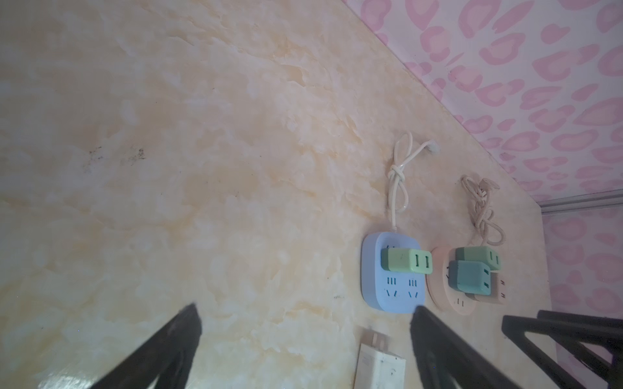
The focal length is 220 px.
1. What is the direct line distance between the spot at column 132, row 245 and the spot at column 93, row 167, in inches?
Approx. 2.9 inches
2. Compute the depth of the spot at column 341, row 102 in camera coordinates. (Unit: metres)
Approx. 0.358 metres
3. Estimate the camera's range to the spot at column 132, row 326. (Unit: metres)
Approx. 0.184 metres
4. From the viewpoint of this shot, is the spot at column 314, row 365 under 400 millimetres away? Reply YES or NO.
YES
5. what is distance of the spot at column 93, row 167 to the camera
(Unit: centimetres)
Approx. 19.3 centimetres
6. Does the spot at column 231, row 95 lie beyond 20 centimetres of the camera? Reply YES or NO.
YES
